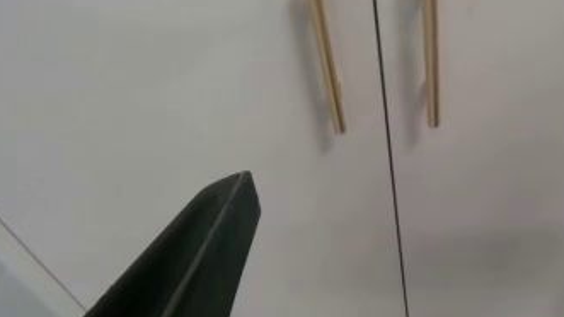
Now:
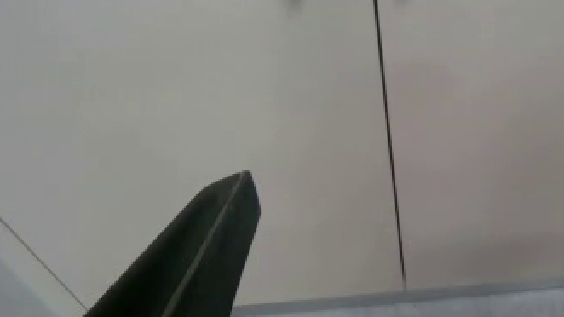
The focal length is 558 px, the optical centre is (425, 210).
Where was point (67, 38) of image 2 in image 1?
[149, 183]
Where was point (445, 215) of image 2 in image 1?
[446, 292]
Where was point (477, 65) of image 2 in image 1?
[473, 192]
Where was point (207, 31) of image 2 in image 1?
[259, 177]
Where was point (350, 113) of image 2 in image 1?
[369, 226]
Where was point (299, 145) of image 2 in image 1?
[326, 248]
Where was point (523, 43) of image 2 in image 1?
[510, 177]
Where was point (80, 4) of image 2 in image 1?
[163, 162]
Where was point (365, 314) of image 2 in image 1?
out of view
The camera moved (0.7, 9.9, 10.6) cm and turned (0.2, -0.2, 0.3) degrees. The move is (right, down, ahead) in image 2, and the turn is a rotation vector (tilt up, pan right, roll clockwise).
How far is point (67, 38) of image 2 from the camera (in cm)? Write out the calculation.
Same point in image 1: (149, 183)
Lens distortion: small
Corrected for the turn = (149, 183) rotated by (-0.2, 0.2, -0.3) degrees = (151, 186)
Disparity in y = 186 - 38 = 148 px
Pixels from centre = 186 - 210 = -24 px
Depth = (focal length * move down - pixels from centre * move ahead) / disparity = (558 * 9.9 - (-24) * 10.6) / 148 = (5524.2 - (-254.4)) / 148 = 5778.6 / 148 = 39.0 cm
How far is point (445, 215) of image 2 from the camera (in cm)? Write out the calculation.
Same point in image 1: (446, 292)
Lens distortion: small
Corrected for the turn = (446, 292) rotated by (-0.2, 0.2, -0.3) degrees = (448, 294)
Disparity in y = 294 - 215 = 79 px
Pixels from centre = 294 - 210 = 84 px
Depth = (focal length * move down - pixels from centre * move ahead) / disparity = (558 * 9.9 - 84 * 10.6) / 79 = (5524.2 - 890.4) / 79 = 4633.8 / 79 = 58.7 cm
